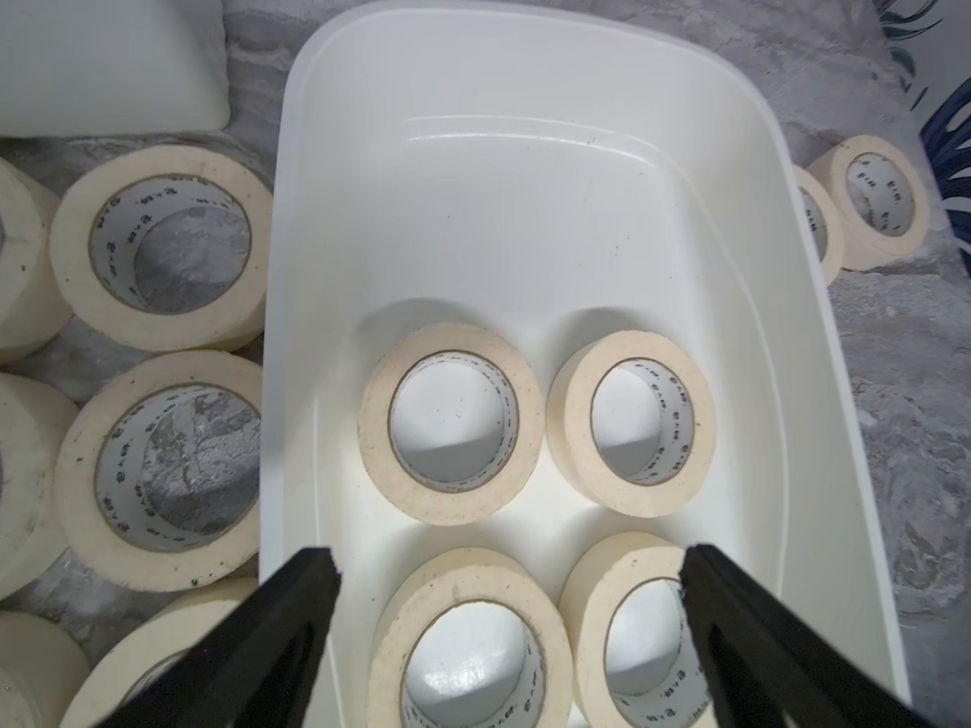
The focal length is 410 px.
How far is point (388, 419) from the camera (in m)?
0.241
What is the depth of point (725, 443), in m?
0.323
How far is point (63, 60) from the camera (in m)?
0.208
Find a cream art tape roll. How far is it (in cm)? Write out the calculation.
Location: (155, 183)
Edge pixels: (152, 351), (166, 146)
Size in pixels = √((166 - 152)² + (351 - 146)²) = 205 px
True size ≈ 11.6 cm
Distance from the camera = focal length · true size / size in pixels = 410 · 11.6 / 205 = 23.2 cm
